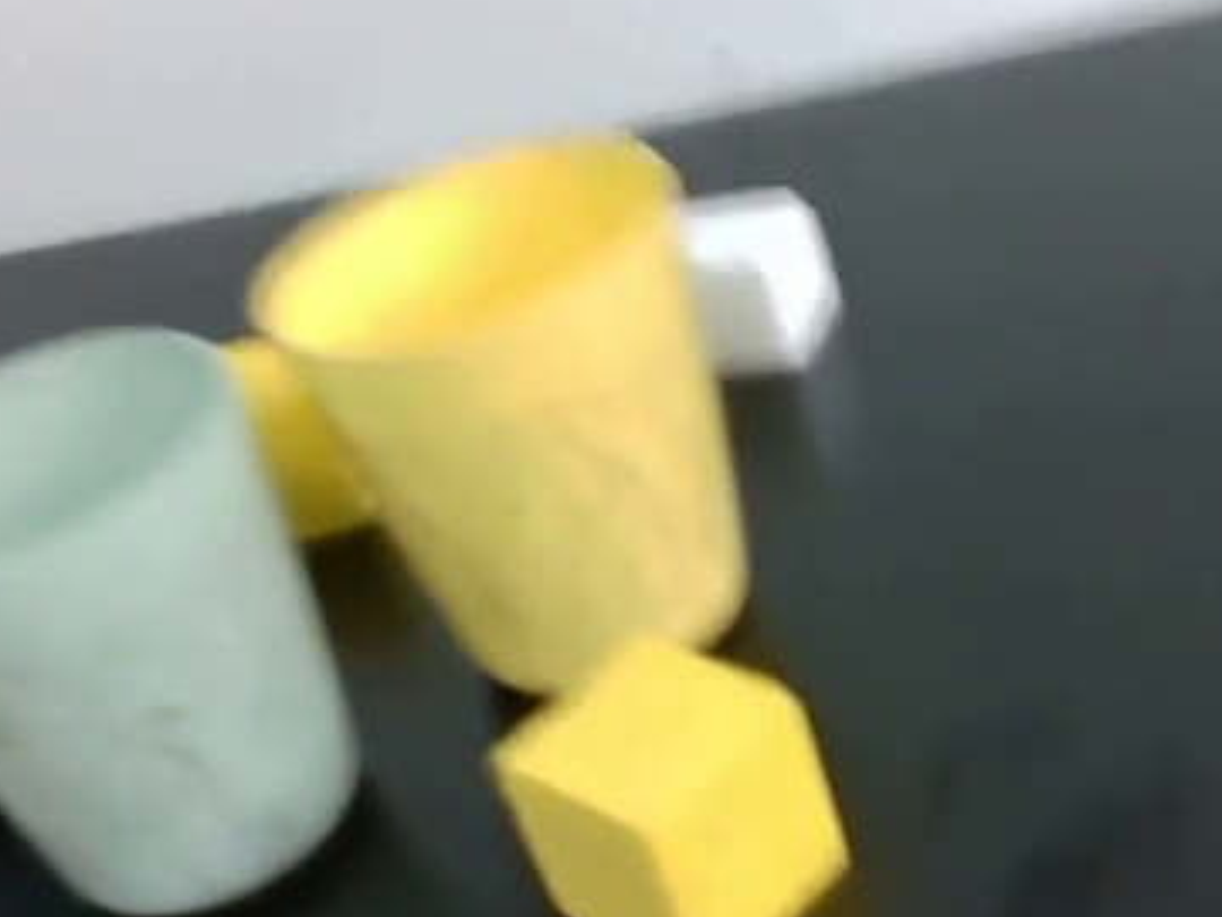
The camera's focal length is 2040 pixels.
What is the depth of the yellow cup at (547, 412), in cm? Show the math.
Physical size ≈ 6.3 cm
Endpoints: (362, 472), (708, 362)
Size in the image = √((708 - 362)² + (472 - 362)²) = 363 px
Depth = focal length · physical size / size in the image = 2040 · 6.3 / 363 = 35.4 cm
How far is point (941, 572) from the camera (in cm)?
37.3
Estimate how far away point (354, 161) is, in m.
0.62
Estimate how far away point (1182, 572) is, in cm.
35.5
